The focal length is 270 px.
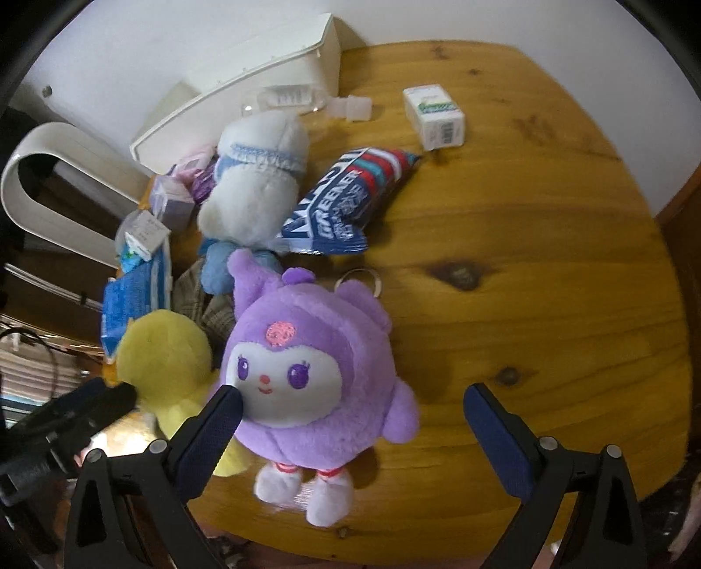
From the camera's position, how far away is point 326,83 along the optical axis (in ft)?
0.724

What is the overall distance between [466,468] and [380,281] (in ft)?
0.434

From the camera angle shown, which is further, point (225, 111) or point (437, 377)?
point (225, 111)

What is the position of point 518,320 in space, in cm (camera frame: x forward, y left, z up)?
(14.8, -10.4, -1.0)

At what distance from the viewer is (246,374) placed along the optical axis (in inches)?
4.12

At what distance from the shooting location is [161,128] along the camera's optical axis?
23.2cm

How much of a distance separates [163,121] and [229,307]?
282mm

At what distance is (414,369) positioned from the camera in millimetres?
157

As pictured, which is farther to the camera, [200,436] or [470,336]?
[470,336]

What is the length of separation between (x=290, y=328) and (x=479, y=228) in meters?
0.144

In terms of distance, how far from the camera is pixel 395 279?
17.6 cm

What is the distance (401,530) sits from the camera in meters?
0.128

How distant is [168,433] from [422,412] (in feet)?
0.519

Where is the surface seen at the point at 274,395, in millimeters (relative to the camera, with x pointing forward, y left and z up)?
(102, 31, -37)

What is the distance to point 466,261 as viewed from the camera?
16.6cm

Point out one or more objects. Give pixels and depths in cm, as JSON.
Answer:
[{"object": "blue snack pack", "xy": [350, 201], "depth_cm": 15.1}, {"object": "white bin", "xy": [245, 88], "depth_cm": 20.5}, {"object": "purple plush", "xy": [306, 377], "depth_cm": 10.3}]

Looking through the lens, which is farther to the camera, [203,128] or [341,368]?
[203,128]

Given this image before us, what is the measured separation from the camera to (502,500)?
0.118m
